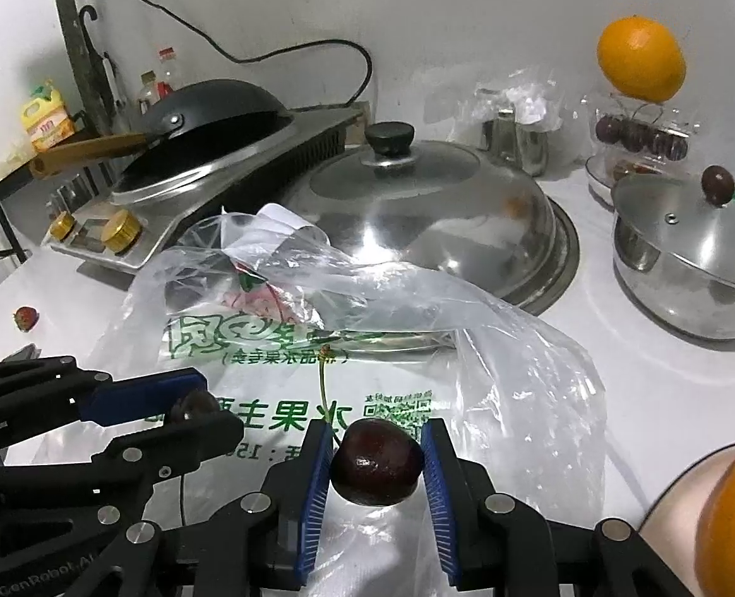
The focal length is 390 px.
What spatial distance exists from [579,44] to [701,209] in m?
0.315

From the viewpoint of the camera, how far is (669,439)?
15.8cm

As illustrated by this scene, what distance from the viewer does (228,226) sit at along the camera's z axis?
0.838 ft

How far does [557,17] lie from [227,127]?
46.3 centimetres

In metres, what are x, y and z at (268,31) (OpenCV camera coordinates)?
(-0.180, -0.488, 0.568)

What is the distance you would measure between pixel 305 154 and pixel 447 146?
17.8 centimetres

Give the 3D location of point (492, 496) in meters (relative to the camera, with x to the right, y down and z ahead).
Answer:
(0.028, 0.044, 0.076)

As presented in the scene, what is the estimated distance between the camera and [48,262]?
55.6cm

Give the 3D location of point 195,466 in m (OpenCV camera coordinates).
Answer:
(-0.063, 0.059, 0.121)

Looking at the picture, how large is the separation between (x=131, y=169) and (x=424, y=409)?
517 mm

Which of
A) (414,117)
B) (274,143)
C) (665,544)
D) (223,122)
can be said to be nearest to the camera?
(665,544)

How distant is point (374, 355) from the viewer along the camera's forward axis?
0.800ft

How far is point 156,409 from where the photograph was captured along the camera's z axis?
145mm

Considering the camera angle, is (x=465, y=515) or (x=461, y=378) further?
(x=461, y=378)

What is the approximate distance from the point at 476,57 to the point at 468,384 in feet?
1.583

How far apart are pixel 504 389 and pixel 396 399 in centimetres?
8.1

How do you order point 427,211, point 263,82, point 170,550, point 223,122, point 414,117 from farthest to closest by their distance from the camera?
point 263,82
point 414,117
point 223,122
point 427,211
point 170,550

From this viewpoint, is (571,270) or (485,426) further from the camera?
(571,270)

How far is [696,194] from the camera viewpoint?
20.5cm

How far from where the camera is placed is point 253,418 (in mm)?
223

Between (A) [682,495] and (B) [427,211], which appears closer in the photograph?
(A) [682,495]

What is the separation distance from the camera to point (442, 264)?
0.871ft

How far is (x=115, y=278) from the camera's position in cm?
41.7
